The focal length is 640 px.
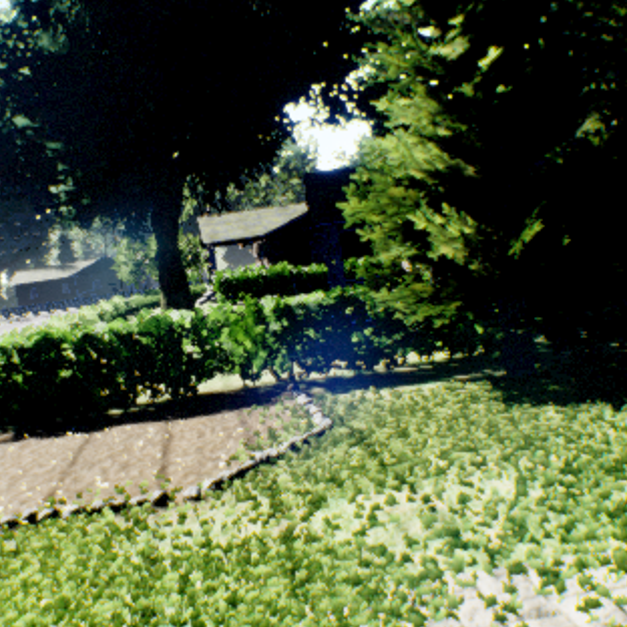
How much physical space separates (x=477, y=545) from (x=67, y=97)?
21.4 m

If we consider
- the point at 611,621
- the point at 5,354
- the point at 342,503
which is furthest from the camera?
the point at 5,354

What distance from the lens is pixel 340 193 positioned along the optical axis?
23.3m

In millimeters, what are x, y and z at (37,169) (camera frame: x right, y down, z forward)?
(-12694, -6582, 27662)

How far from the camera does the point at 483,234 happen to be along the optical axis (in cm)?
1008

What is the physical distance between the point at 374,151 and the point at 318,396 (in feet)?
15.6

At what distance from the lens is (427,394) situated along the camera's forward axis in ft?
37.0

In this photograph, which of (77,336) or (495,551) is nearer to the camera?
(495,551)

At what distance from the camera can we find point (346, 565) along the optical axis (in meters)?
5.35

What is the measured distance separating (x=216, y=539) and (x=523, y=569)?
270cm

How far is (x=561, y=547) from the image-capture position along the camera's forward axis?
5420 mm

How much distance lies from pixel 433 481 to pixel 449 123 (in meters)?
5.59

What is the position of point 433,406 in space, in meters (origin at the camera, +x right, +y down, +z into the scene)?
(1.70, 1.40, 10.10)

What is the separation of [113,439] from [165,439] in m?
1.03

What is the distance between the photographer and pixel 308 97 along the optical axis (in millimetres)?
36546

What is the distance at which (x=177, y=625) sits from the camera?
4.61 meters

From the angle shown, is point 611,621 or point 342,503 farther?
point 342,503

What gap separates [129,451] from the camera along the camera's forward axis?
9571 millimetres

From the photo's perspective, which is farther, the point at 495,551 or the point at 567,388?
the point at 567,388

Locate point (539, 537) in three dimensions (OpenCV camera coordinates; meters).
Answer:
(1.81, 1.86, 5.77)

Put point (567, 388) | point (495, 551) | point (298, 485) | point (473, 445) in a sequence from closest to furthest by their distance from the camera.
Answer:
point (495, 551) < point (298, 485) < point (473, 445) < point (567, 388)

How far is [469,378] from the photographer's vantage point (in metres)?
12.2

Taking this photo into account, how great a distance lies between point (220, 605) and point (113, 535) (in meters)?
1.98
